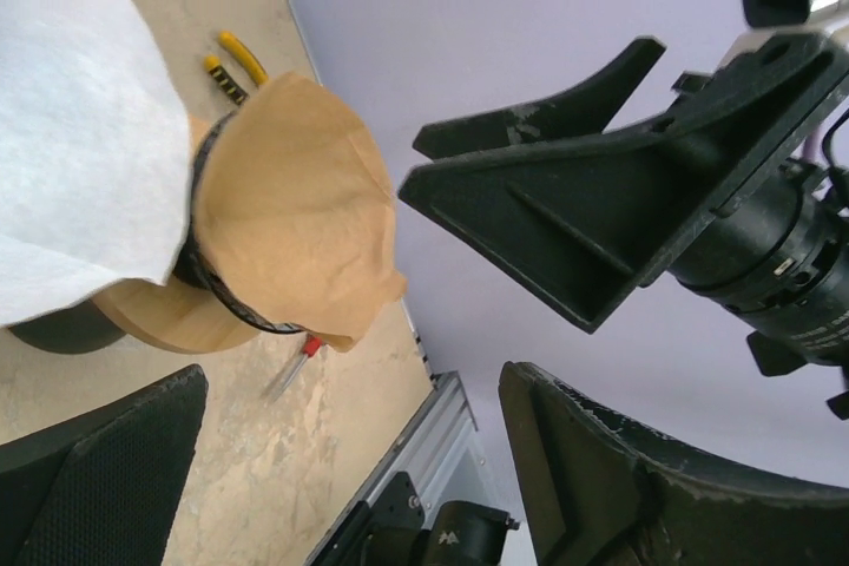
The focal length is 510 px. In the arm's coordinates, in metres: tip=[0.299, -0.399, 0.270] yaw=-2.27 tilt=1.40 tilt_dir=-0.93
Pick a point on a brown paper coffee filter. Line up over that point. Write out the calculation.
Brown paper coffee filter: at (295, 199)
Where the gripper would land: (8, 444)
Offset right in the image: about 0.001 m
Offset up in the image: about 0.077 m
Image right, in the arm's axes = (cos(yaw), sin(yaw)) = (cos(-2.27), sin(-2.27)) = (-0.644, -0.765)
Image up, in the arm's axes = (-sin(yaw), cos(yaw)) = (0.765, -0.644)
Move = offset right * image right + offset up * image up = 0.001 * (-0.644, -0.765) + 0.077 * (0.765, -0.644) = (0.058, -0.050) m
Goal = tip + move = (0.299, -0.399) + (0.058, -0.050) = (0.357, -0.449) m
Distance to move = sqrt(0.058^2 + (-0.050)^2) = 0.077 m
Lined up before the move (within 0.02 m)? 0.077 >= 0.02, so no
